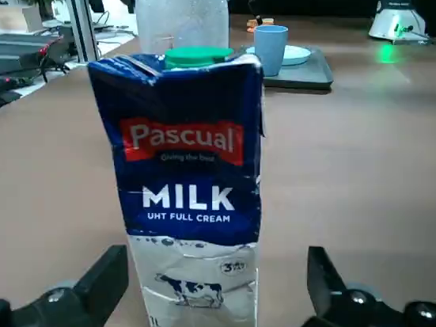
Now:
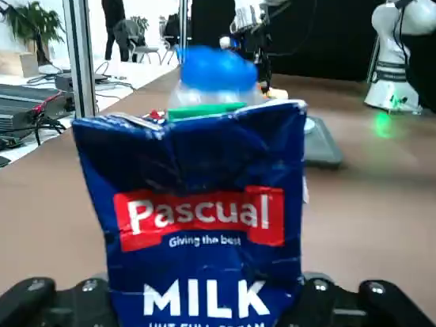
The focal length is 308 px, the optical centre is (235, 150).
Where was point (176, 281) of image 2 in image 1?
moved
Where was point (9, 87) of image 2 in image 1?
[14, 36]
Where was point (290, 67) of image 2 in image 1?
[294, 7]
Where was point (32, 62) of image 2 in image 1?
[34, 15]
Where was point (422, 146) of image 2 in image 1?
[421, 69]
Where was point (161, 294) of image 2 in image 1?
moved
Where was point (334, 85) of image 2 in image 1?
[340, 22]
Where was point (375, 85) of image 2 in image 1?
[379, 15]
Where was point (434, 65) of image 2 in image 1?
out of view
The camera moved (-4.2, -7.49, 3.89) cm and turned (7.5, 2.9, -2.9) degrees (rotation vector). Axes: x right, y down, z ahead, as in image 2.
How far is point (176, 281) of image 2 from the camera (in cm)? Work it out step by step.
In image 1: it moved, so can't triangulate
Depth ≈ 8.5 cm
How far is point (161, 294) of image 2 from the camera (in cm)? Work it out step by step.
In image 1: it moved, so can't triangulate
Depth ≈ 8.5 cm
